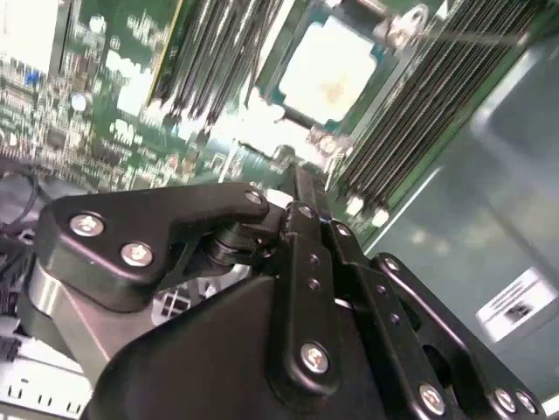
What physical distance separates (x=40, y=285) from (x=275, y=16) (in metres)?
0.169

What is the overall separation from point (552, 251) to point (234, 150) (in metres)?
0.171

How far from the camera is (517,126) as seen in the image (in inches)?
7.02

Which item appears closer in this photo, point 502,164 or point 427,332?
point 427,332

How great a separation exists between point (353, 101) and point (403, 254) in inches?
3.90

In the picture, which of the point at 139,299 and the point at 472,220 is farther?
the point at 472,220

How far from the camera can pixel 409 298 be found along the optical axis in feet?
0.349

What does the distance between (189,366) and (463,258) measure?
0.522 ft

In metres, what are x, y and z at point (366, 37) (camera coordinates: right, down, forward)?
(0.047, -0.092, 0.184)

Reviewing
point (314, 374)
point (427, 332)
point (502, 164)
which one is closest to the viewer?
point (314, 374)

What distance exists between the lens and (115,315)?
65 millimetres

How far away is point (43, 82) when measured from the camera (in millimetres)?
200

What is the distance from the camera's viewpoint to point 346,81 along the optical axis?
19.3 centimetres

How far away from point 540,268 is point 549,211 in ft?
0.081

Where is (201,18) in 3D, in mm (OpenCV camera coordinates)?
(-40, -99, 180)

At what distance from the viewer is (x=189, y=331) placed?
0.063 meters

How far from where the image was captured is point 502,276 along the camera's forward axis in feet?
0.493

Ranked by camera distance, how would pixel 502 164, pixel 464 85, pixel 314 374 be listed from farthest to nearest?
pixel 464 85
pixel 502 164
pixel 314 374

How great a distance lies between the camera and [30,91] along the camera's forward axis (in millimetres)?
203

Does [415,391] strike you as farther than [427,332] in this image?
No

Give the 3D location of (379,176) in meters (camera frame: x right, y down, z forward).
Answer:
(0.067, -0.021, 0.228)

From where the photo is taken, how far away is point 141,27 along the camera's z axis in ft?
0.607
